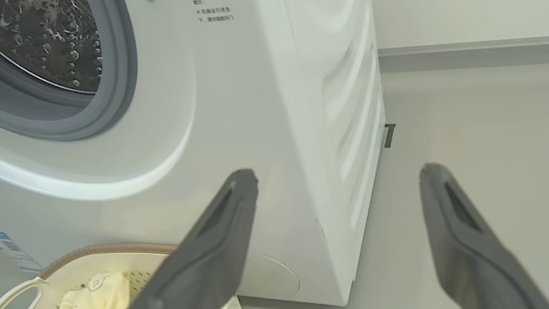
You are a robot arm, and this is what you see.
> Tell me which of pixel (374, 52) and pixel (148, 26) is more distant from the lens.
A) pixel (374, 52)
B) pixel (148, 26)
A) pixel (374, 52)
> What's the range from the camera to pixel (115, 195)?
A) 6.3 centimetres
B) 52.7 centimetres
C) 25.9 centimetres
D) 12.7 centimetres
B) 52.7 centimetres
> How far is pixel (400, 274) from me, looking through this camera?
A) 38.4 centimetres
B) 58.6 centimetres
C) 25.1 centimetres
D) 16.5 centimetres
B) 58.6 centimetres
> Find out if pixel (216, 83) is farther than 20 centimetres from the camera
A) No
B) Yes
B) Yes
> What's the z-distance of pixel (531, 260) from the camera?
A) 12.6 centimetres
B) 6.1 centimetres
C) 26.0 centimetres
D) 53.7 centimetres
D) 53.7 centimetres
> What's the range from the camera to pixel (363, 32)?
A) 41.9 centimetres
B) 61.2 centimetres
B) 61.2 centimetres
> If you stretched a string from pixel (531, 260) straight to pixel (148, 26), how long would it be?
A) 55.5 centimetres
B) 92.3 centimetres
A) 55.5 centimetres
